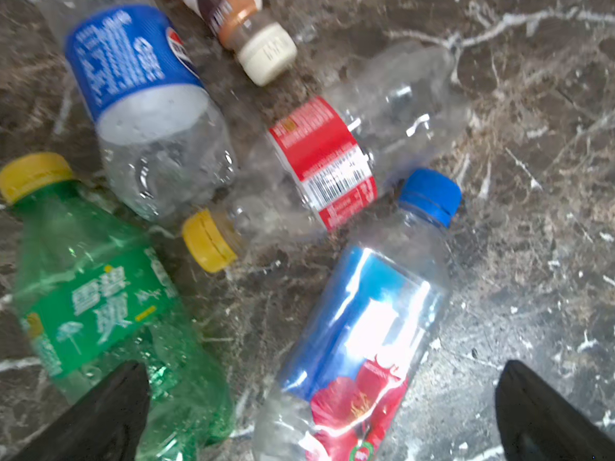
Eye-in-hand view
[request] After a quarter turn clockwise, is the blue-labelled bottle at [333, 399] below or above the blue label at [127, 56]?
[reply] below
[request] From this camera angle, which side of the blue label at [127, 56] should you avoid searching to find the blue-labelled bottle at [333, 399]: right or left?
[reply] left
[request] After rotating the image 180 degrees, does the green bottle at [99, 310] appear to the left of the red label at [316, 141]?
[reply] no
[request] Looking at a see-through print of this image from the printed side, is the red label at [316, 141] to the right or left of the green bottle at [99, 310]?
[reply] right
[request] Sorting by position in the frame with the lowest in the image listed first, which of the blue-labelled bottle at [333, 399] or the green bottle at [99, 310] comes first?
[reply] the blue-labelled bottle
